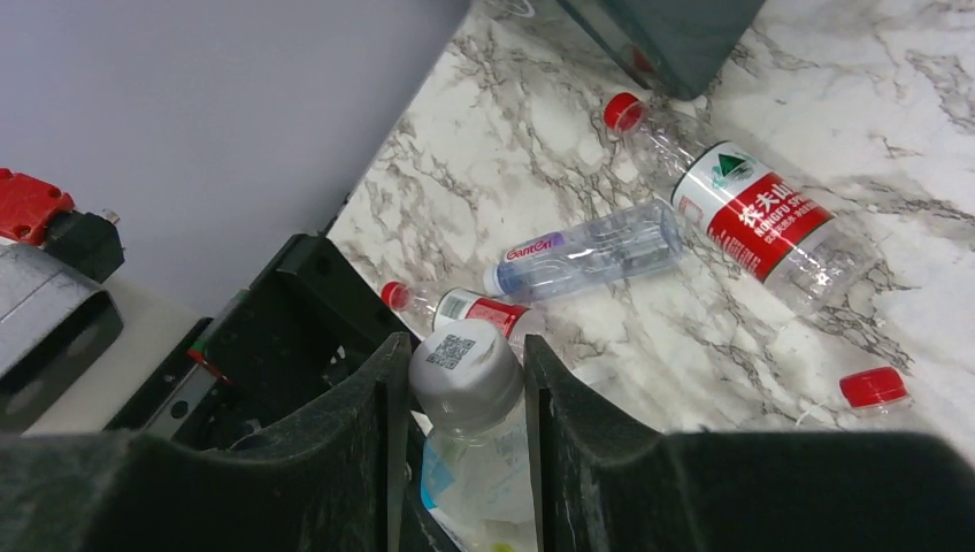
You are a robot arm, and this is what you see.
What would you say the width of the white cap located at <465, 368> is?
Somewhere near 2.8 centimeters.
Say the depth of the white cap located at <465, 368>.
Its depth is about 12.8 centimeters.
